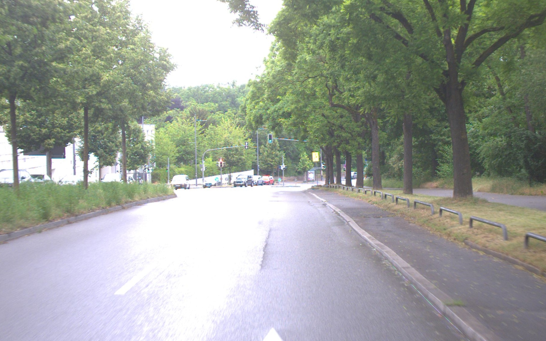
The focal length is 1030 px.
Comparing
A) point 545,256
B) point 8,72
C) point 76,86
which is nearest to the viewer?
point 545,256

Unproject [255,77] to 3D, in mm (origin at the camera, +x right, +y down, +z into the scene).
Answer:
(-1036, -5495, 61333)

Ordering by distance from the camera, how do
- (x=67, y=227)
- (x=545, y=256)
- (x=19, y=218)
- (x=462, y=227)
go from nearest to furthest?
1. (x=545, y=256)
2. (x=462, y=227)
3. (x=19, y=218)
4. (x=67, y=227)

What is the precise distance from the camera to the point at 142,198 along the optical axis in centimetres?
3524

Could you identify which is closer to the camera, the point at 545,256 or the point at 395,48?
the point at 545,256

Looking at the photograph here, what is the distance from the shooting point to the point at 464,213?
21088 millimetres

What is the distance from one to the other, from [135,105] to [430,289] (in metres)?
23.6

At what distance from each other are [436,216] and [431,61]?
16.4 feet

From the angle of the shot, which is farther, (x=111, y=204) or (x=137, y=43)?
(x=137, y=43)

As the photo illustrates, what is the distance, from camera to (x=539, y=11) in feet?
84.6

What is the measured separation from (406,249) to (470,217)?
4.80 meters

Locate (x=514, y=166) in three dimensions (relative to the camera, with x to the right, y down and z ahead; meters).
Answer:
(11.25, -0.18, 47.82)

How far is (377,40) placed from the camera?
24569 mm

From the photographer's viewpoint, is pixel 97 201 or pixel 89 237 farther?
pixel 97 201

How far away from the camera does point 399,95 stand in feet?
88.5

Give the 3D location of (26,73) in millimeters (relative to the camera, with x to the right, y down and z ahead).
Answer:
(-5691, -2230, 23751)

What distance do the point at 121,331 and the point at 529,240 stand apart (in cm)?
746

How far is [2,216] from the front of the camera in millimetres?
18604

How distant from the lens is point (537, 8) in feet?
83.7

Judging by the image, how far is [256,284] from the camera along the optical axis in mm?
11778

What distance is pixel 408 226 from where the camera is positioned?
21606mm

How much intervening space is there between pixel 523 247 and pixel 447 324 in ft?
16.8

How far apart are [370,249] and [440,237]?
2833 millimetres
